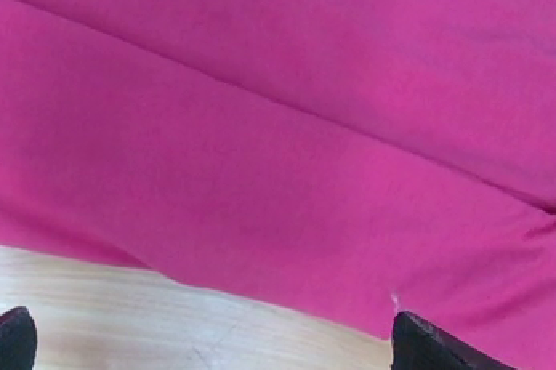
right of the claw: the magenta cloth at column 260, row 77? Yep
Report the distance the magenta cloth lies ahead of the fingertips along the gripper's heading. Round it. ~0.16 m
